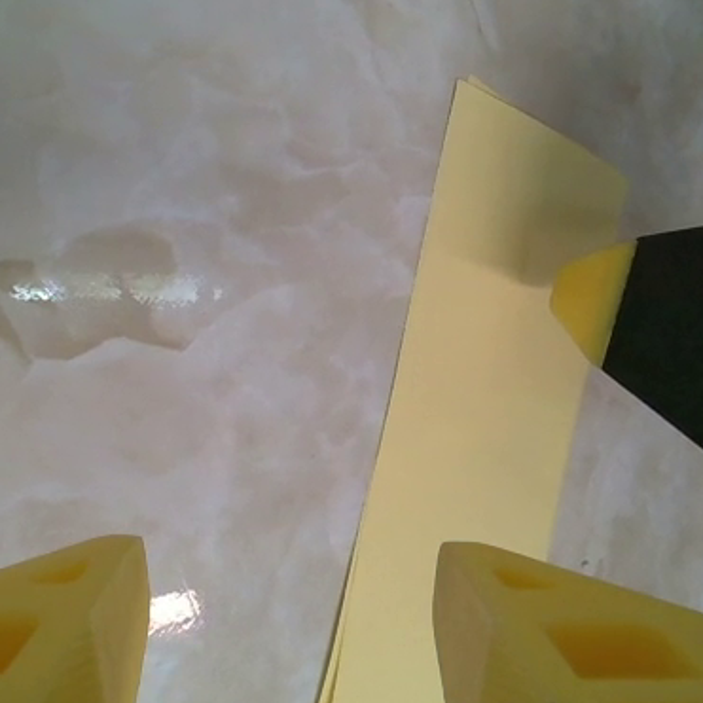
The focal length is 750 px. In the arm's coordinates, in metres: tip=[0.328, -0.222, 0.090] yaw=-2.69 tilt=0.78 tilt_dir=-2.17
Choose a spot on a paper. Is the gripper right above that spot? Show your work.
Paper: pixel (491, 376)
Where the gripper would land: (49, 441)
Error right in the image: about 0.143 m
Error up in the image: about -0.003 m
Image right, in the arm's axes = (cos(yaw), sin(yaw)) = (cos(-2.69), sin(-2.69)) = (-0.900, -0.436)
Image up, in the arm's axes = (-sin(yaw), cos(yaw)) = (0.436, -0.900)
Move = error right * image right + error up * image up = 0.143 * (-0.900, -0.436) + (-0.003) * (0.436, -0.900) = (-0.130, -0.060) m
Target = tip + move = (0.328, -0.222) + (-0.130, -0.060) = (0.198, -0.282) m
Length of the move = sqrt((-0.130)^2 + (-0.060)^2) = 0.143 m
Lined up (within 0.02 m)? 0.143 >= 0.02, so no
